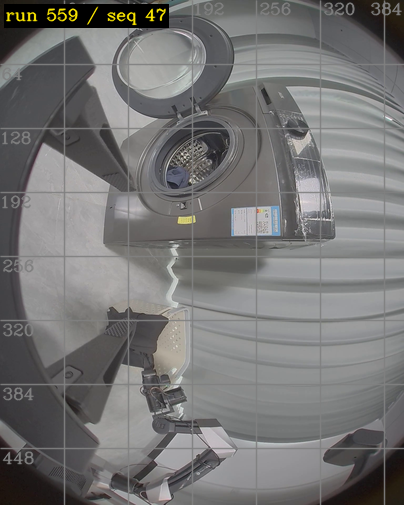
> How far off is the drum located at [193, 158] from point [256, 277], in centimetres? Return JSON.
{"result_cm": 76.4}
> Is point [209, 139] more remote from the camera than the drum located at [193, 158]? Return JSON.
{"result": false}
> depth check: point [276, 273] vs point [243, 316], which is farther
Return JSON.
{"result": "point [243, 316]"}
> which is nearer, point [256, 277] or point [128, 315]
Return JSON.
{"result": "point [128, 315]"}
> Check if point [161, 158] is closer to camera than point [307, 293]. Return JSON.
{"result": true}
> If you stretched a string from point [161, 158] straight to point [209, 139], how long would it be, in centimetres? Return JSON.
{"result_cm": 26.9}
